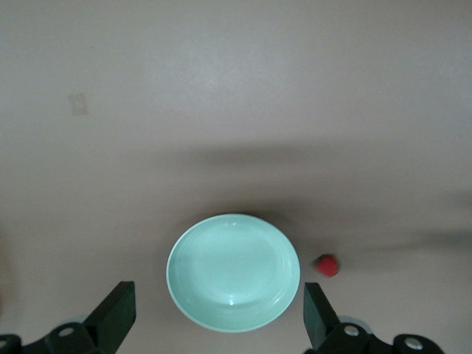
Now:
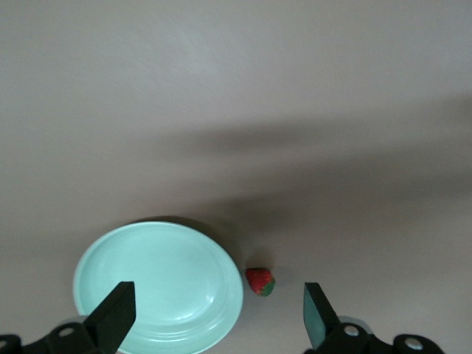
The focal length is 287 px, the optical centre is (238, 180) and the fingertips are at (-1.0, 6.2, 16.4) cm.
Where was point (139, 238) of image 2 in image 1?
[215, 230]
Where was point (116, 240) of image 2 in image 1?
[197, 232]
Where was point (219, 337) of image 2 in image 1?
[281, 309]
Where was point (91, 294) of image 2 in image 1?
[177, 282]
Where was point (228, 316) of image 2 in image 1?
[289, 292]
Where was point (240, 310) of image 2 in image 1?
[298, 288]
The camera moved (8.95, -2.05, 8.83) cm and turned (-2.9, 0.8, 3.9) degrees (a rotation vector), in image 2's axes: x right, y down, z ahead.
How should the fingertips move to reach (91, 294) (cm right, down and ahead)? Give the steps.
In image 1: (177, 282)
Lens distortion: small
Without the rotation = (177, 282) rotated by (2.9, -0.8, -3.9) degrees = (180, 270)
Parallax in x = 180 − 91 = 89 px
Pixels from centre = 180 − 238 = -58 px
Depth = (focal length × move right − pixels from centre × move ahead) ÷ parallax = (287 × 8.95 − (-58) × 8.83) ÷ 89 = (2568.65 − (-512.14)) ÷ 89 = 3080.79 ÷ 89 = 34.6 cm
Right of the camera ≈ -17.9 cm
Down from the camera ≈ 14.0 cm
From the fingertips = (right, down, depth) − fingertips = (-17.9, 14.0, 34.6) − (-1.0, 6.2, 16.4) = (-16.9, 7.8, 18.2) cm
Would closing now pinch that exact spot? no
